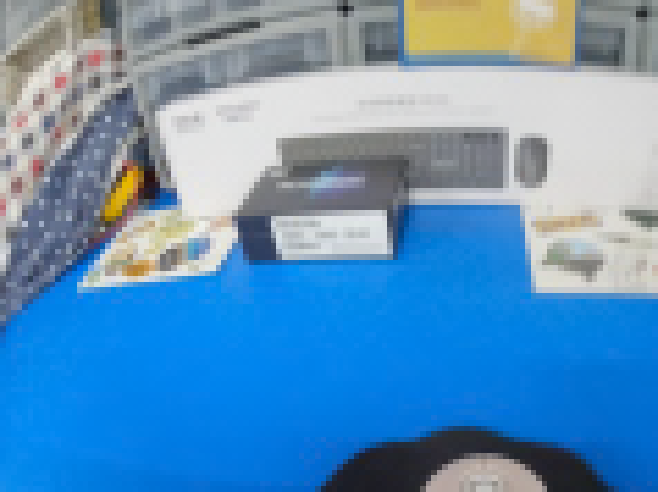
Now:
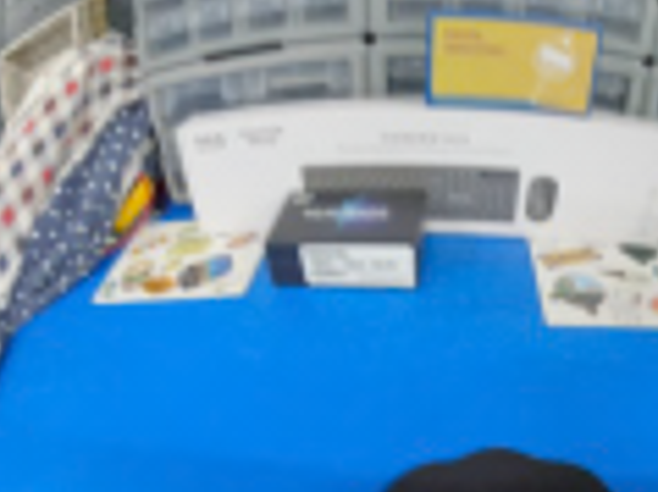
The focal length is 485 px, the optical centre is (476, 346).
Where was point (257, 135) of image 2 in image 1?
[234, 112]
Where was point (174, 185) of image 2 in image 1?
[162, 172]
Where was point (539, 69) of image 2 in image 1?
[517, 19]
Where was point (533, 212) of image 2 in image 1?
[524, 177]
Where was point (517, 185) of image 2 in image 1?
[504, 147]
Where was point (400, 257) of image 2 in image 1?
[373, 223]
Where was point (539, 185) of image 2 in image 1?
[528, 146]
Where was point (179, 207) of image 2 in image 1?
[167, 194]
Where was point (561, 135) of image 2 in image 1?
[548, 90]
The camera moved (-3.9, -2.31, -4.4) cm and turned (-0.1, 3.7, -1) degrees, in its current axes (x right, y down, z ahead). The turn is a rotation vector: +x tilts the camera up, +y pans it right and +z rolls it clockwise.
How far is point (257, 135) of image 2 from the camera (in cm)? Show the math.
Match in image 1: (234, 112)
Lens distortion: too large to triangulate
Estimated depth ≈ 42.0 cm
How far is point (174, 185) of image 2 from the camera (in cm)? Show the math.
Match in image 1: (162, 172)
Lens distortion: too large to triangulate
Estimated depth ≈ 51.4 cm
